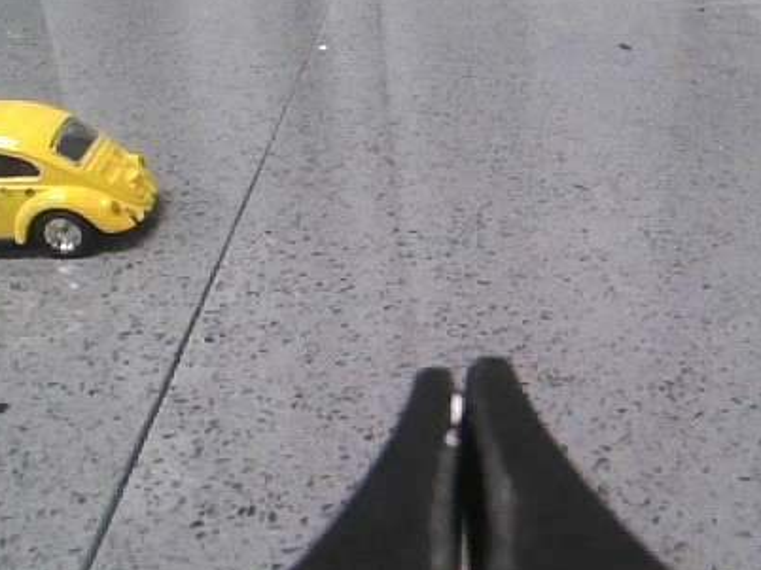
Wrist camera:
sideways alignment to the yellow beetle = Left by 5.5in.
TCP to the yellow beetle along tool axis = 6.9in.
